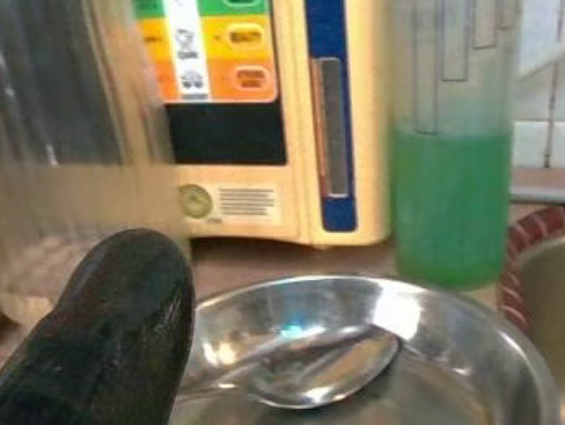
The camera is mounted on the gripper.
what is distance between the surface at (227, 178) and the surface at (212, 129)
Tell me briefly.
=> Roughly 2.6 centimetres in a straight line.
The metal spoon at pixel (302, 363): less than 60 centimetres from camera? Write 1 for yes and 0 for no.
=> 1
What's the camera's distance to the surface at (188, 105)? Tell me briefly.
=> Estimated at 33.0 centimetres.
